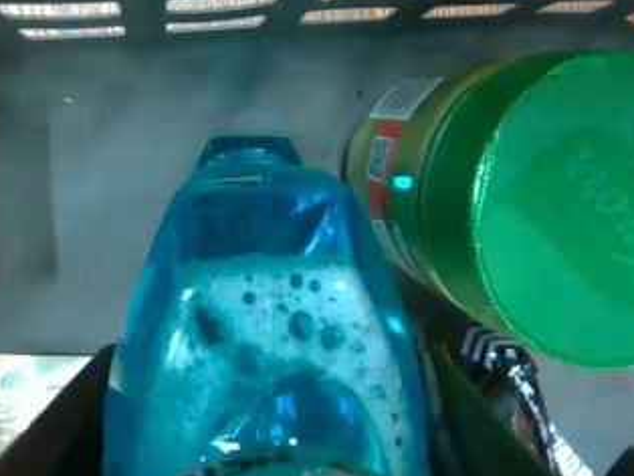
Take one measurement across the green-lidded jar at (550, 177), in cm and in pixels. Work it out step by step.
Real size ≈ 6.0 cm
Opposite edges: (547, 55), (555, 357)
Size in the image = √((555 - 547)² + (357 - 55)²) = 302 px
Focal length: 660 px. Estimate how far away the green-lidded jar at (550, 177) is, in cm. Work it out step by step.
Distance from the camera = focal length · real size / size in the image = 660 · 6.0 / 302 = 13.1 cm
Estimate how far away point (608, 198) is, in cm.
13.1
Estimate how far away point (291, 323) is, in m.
0.075
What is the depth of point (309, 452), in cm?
6.8
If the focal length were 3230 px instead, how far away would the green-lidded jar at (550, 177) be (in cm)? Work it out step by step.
Distance from the camera = focal length · real size / size in the image = 3230 · 6.0 / 302 = 64.2 cm
